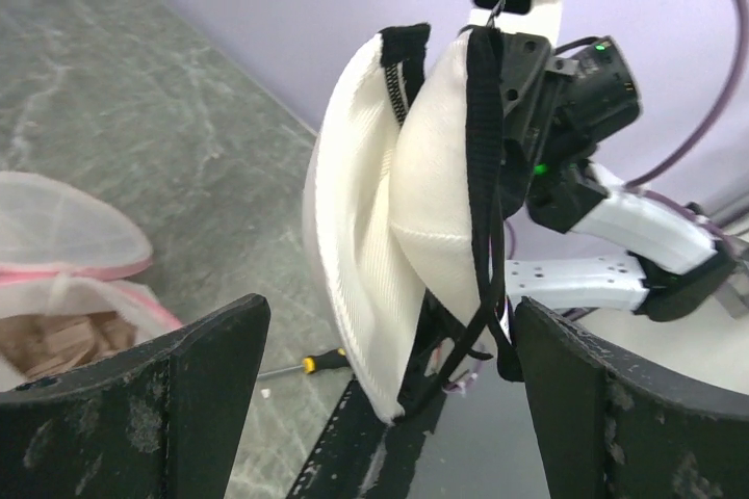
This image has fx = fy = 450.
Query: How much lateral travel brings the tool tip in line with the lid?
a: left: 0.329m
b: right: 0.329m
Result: a
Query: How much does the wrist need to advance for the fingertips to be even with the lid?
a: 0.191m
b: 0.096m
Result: a
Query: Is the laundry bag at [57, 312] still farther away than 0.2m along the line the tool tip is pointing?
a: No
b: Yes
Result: a
